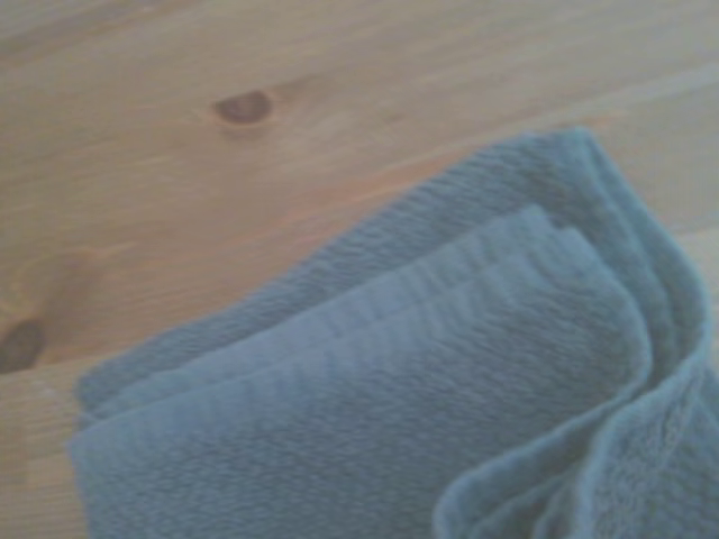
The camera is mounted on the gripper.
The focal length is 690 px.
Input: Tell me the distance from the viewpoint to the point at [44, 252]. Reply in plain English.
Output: The distance between the lens and the point at [44, 252] is 0.286 m.
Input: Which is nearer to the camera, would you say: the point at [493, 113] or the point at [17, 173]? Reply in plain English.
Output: For the point at [493, 113] versus the point at [17, 173], closer to the camera is the point at [493, 113].
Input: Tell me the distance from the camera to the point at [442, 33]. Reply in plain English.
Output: Looking through the camera, the point at [442, 33] is about 0.254 m away.
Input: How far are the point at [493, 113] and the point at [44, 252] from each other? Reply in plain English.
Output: The point at [493, 113] and the point at [44, 252] sit about 0.187 m from each other.
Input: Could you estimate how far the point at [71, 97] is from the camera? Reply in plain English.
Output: The camera is separated from the point at [71, 97] by 0.301 m.
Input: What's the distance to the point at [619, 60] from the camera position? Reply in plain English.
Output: From the viewpoint of this photo, the point at [619, 60] is 0.232 m away.
